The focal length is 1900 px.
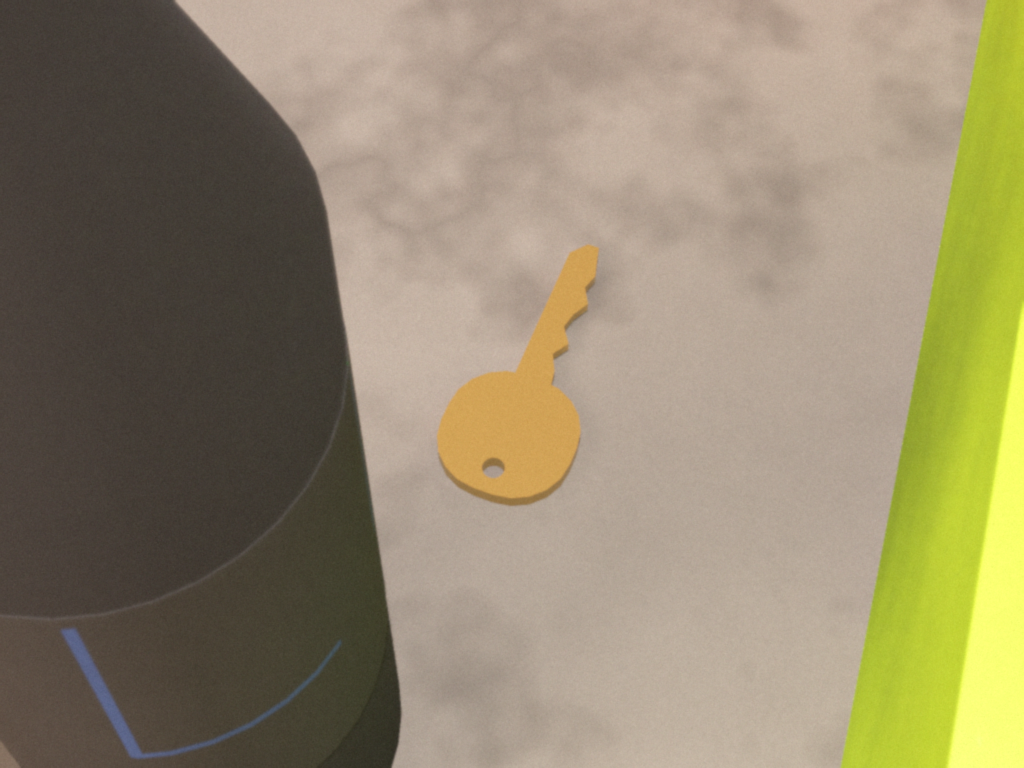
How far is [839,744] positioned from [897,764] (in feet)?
0.272

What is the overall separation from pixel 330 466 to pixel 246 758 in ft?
0.185

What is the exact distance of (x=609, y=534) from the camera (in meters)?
0.330

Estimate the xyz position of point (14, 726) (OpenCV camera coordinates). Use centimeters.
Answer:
(-6.2, 4.3, 23.9)

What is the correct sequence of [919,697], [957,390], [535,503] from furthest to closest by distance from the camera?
1. [535,503]
2. [957,390]
3. [919,697]

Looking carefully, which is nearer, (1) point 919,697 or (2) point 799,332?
(1) point 919,697

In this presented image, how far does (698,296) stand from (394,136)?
6.8cm

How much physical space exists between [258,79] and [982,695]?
232mm

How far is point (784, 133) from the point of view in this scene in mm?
372

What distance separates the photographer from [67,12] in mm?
150

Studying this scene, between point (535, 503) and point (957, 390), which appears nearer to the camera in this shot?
point (957, 390)

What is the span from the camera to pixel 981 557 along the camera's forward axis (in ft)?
0.648

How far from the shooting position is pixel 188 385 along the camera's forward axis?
0.177 metres

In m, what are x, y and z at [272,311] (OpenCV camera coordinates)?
(-0.023, -0.007, 0.183)

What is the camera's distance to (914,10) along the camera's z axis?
0.387 meters

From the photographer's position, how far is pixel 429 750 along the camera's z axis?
1.021 ft

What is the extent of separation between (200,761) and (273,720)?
0.42 inches

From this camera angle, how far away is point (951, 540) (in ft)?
0.748

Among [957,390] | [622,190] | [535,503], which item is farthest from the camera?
[622,190]

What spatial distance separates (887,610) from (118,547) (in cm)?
14.3

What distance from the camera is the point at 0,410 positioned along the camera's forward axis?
17.0 cm

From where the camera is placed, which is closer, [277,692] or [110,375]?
[110,375]

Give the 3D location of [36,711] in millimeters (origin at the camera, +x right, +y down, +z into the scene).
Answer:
(-57, 39, 227)
